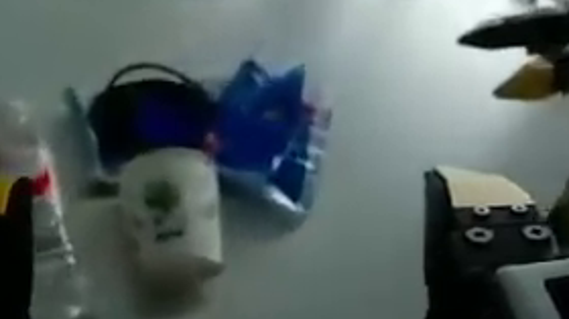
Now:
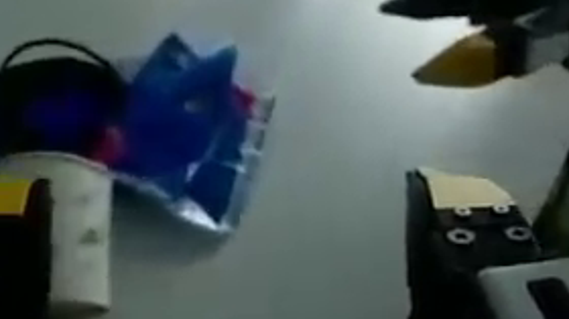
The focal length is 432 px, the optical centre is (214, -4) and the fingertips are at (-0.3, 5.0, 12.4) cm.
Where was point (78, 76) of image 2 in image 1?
[173, 93]
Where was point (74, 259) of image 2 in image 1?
[195, 227]
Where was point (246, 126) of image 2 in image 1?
[310, 131]
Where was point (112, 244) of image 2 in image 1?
[221, 218]
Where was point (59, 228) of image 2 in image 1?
[188, 204]
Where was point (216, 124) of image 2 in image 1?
[291, 129]
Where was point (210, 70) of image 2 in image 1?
[281, 86]
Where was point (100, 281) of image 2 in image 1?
[214, 245]
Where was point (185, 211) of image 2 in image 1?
[272, 195]
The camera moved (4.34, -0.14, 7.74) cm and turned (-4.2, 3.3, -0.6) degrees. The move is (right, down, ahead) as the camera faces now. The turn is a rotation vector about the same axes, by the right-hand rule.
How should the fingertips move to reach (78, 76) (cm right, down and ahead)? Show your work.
Same point in image 1: (173, 93)
Lens distortion: small
With the camera's turn undone = (173, 93) rotated by (4.2, -3.3, 0.6) degrees = (148, 60)
Parallax in x = 148 - 78 = 70 px
Pixels from centre = 148 - 214 = -66 px
Depth = (focal length · move right - pixels from centre · move ahead) / parallax = (432 · 4.34 - (-66) · 7.74) / 70 = (1874.88 - (-510.84)) / 70 = 2385.72 / 70 = 34.1 cm
Right of the camera ≈ -11.3 cm
Down from the camera ≈ 6.6 cm
From the fingertips = (right, down, depth) - fingertips = (-11.3, 6.6, 34.1) - (-0.3, 5.0, 12.4) = (-11.0, 1.6, 21.7) cm
If I closed now, would that point be between the fingertips? no
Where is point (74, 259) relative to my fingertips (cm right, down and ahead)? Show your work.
Same point in image 1: (195, 227)
Lens distortion: too large to triangulate
Depth ≈ 17.2 cm
Right of the camera ≈ -6.8 cm
Down from the camera ≈ 12.6 cm
From the fingertips = (right, down, depth) - fingertips = (-6.8, 12.6, 17.2) - (-0.3, 5.0, 12.4) = (-6.5, 7.6, 4.8) cm
If I closed now, would that point be between the fingertips? no
